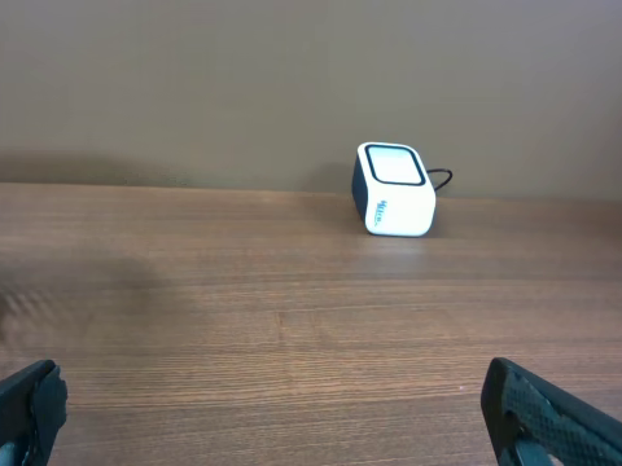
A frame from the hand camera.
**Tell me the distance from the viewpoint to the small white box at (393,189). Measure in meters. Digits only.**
0.535

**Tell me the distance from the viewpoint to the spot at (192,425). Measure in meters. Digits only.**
0.275

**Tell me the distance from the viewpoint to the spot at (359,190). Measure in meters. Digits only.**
0.581

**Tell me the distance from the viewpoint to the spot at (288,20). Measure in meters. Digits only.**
0.542

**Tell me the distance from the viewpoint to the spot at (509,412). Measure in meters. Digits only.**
0.088

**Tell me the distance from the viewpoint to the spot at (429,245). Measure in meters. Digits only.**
0.549

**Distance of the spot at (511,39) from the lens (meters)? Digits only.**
0.615

